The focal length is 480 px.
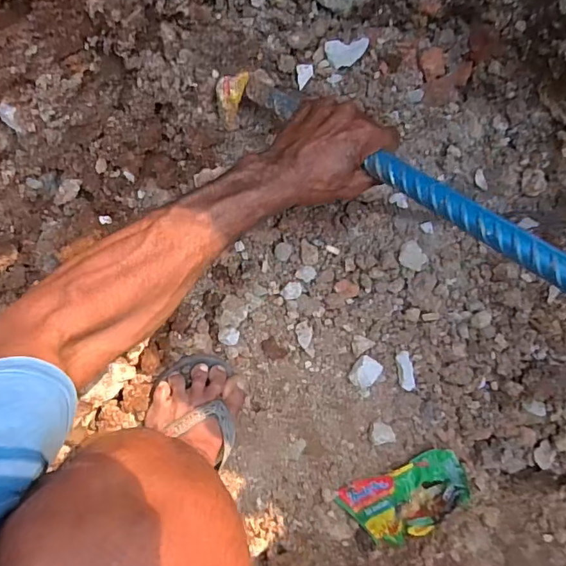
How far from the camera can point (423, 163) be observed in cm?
56.4

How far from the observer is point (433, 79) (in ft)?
1.741

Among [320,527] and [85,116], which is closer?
[85,116]

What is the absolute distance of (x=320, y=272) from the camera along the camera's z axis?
23.70 inches

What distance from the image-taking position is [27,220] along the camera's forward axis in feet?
1.886

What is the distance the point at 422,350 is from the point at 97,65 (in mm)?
487

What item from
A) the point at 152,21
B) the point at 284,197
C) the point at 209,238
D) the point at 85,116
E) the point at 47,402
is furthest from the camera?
the point at 85,116

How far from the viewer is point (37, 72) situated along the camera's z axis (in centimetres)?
43.7

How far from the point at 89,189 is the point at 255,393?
1.052 feet

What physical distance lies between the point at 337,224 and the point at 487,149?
0.179 meters

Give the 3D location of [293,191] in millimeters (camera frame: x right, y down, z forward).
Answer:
(8, -78, 411)

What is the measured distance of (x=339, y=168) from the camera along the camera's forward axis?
0.421 m

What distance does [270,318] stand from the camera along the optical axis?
1.982 ft

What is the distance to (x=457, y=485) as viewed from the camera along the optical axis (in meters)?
0.590

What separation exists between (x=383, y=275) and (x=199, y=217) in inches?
11.42

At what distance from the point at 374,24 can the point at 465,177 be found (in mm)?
198

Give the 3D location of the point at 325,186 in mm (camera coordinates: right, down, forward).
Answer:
(36, -85, 424)

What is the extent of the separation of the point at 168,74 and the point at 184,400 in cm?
36.6

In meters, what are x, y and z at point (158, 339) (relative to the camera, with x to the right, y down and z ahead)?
(-0.148, 0.066, 0.561)

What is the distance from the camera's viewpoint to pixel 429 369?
23.70 inches

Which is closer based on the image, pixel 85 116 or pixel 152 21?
pixel 152 21

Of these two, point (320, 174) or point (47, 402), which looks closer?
point (47, 402)

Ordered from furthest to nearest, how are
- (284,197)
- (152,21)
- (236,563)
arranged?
(152,21), (284,197), (236,563)
